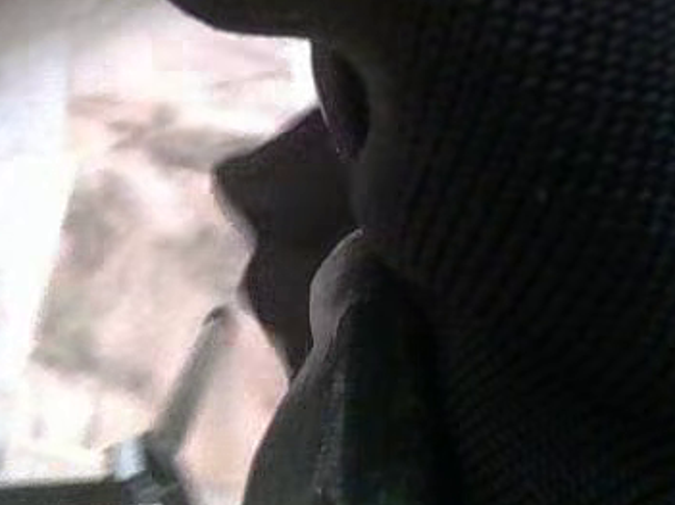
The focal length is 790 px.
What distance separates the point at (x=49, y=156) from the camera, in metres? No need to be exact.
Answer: approx. 1.01 metres
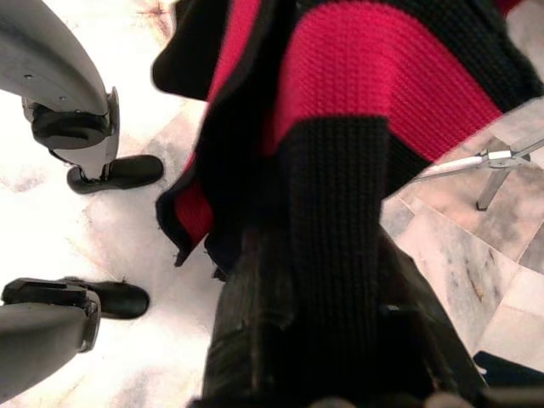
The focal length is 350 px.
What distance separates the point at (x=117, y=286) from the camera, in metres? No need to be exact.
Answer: approx. 0.65 metres
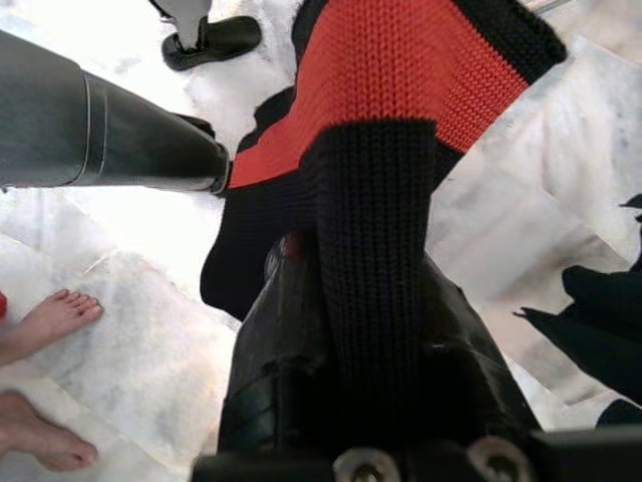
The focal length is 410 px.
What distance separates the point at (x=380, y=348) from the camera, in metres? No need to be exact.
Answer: approx. 0.06 metres
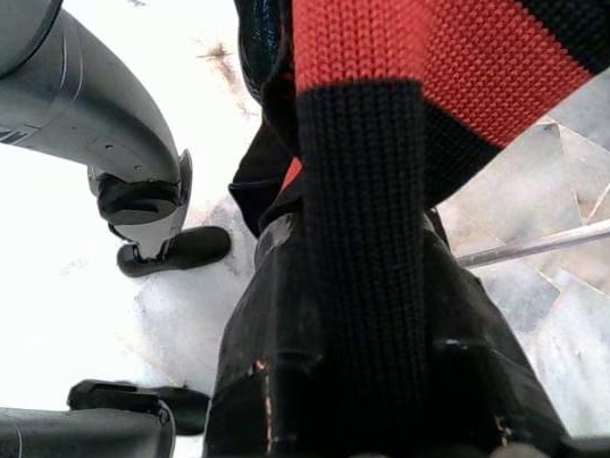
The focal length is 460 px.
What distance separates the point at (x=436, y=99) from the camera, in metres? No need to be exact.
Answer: approx. 0.07 metres
